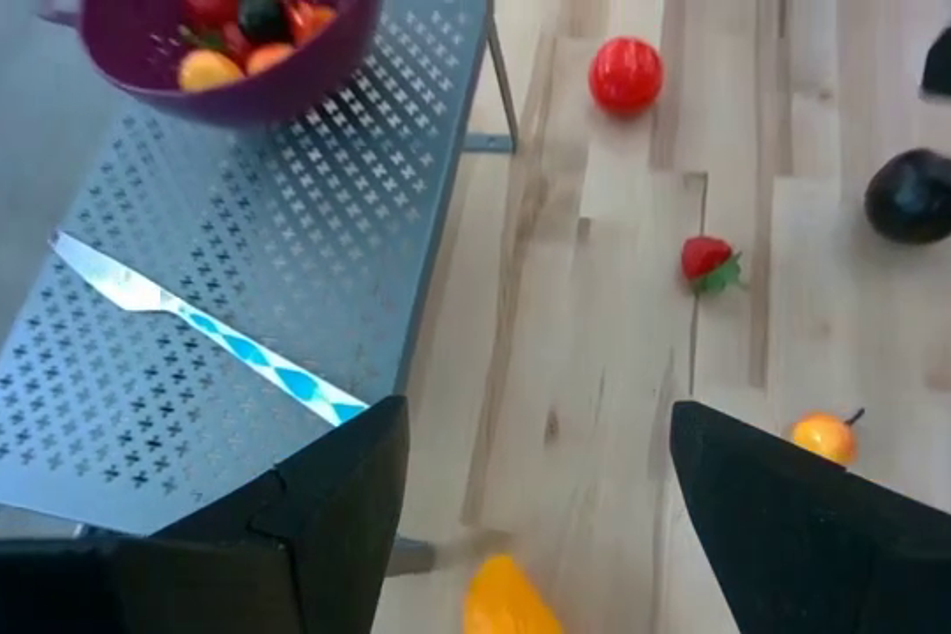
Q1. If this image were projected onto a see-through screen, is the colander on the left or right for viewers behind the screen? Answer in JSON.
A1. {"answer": "right"}

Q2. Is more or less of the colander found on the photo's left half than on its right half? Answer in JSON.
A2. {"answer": "more"}

